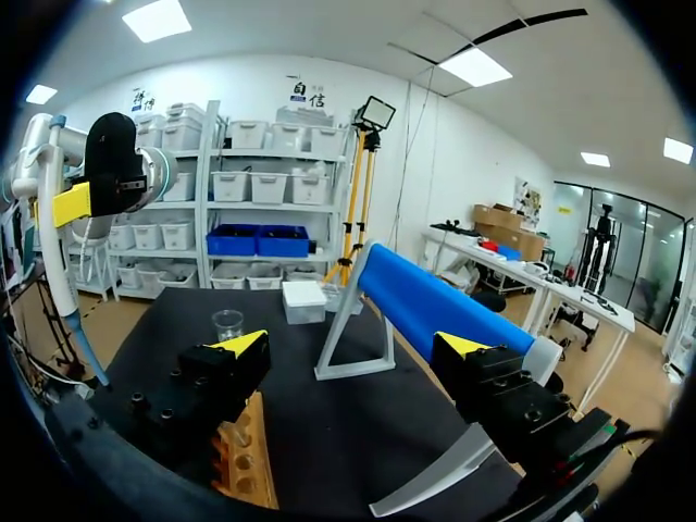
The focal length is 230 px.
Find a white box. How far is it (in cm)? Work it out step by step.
Pixel: (302, 299)
Endpoints: (283, 303), (326, 300)
Size in the image = √((326 − 283)² + (303 − 300)²) = 43 px
Physical size ≈ 11.1 cm
Depth = focal length × physical size / size in the image = 230 × 11.1 / 43 = 59.4 cm
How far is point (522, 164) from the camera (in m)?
3.186
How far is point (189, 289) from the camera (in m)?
0.615
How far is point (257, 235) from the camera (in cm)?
177.3
